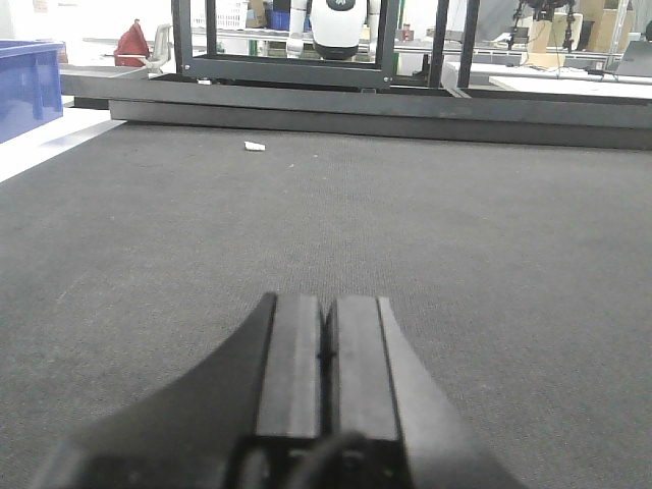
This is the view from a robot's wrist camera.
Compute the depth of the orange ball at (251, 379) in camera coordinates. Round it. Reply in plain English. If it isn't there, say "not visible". not visible
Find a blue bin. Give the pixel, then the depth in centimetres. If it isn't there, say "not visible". (29, 86), 86 centimeters
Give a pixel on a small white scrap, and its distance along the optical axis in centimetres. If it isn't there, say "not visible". (253, 146), 82 centimeters
